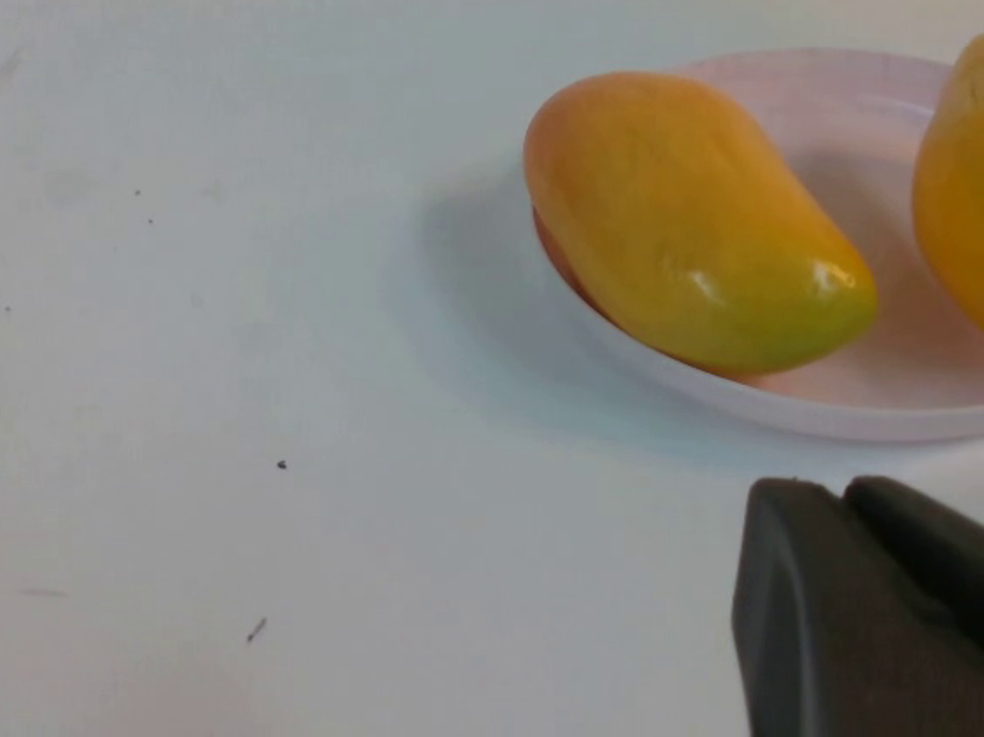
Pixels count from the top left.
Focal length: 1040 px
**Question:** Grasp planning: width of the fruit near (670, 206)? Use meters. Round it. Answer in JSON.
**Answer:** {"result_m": 0.06}

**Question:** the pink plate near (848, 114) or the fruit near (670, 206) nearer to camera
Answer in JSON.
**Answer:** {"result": "fruit"}

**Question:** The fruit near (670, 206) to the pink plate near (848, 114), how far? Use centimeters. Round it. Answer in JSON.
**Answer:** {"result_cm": 15}

